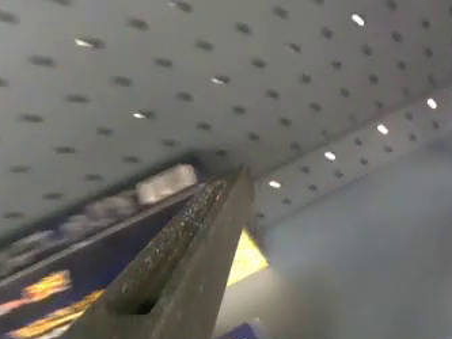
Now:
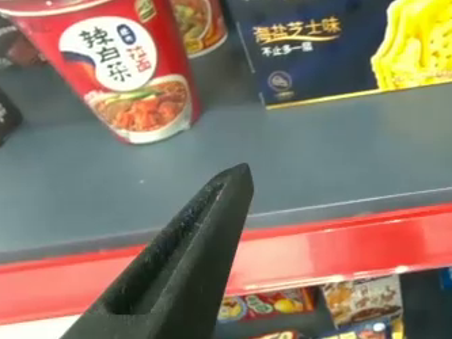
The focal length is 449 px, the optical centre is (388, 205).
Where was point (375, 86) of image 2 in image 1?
out of view
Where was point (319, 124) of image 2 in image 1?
out of view
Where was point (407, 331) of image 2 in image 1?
out of view
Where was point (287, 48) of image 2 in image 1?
out of view
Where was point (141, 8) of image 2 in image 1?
out of view
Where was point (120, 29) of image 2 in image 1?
out of view
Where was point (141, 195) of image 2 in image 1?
out of view
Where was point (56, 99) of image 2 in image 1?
out of view
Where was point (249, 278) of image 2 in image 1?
out of view
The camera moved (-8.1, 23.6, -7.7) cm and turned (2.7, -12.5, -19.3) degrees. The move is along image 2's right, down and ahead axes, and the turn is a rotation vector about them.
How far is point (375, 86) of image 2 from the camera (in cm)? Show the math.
Match in image 1: out of view, so can't triangulate
Estimated depth ≈ 33.8 cm
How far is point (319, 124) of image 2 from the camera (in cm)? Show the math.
Match in image 1: out of view, so can't triangulate
Estimated depth ≈ 32.3 cm
